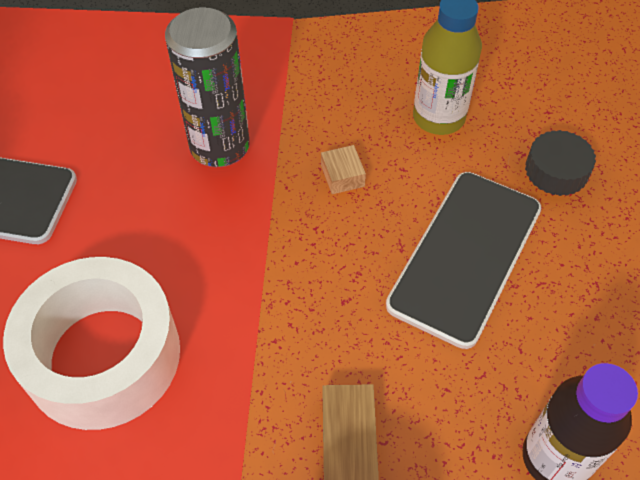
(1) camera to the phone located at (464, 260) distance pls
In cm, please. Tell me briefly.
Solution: Close to 61cm.
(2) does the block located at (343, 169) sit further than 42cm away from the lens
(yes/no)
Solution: Yes.
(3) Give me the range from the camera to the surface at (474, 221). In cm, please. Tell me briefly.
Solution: Roughly 63cm from the viewpoint.
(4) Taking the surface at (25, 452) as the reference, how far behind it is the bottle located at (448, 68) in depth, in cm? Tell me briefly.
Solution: Roughly 9cm farther from the camera.
